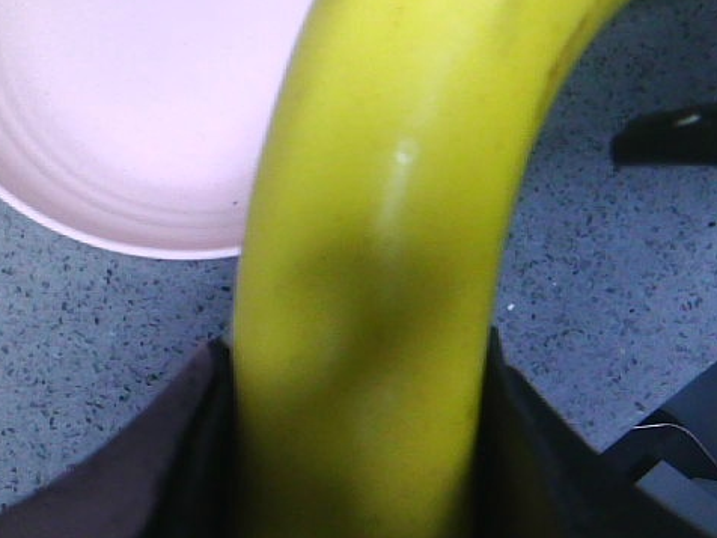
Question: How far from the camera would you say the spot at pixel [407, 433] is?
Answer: About 0.099 m

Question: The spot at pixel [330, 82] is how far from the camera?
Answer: About 0.097 m

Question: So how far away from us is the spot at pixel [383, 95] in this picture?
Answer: About 0.095 m

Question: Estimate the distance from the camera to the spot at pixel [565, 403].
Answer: About 0.260 m

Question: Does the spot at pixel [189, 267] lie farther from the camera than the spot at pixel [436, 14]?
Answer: Yes

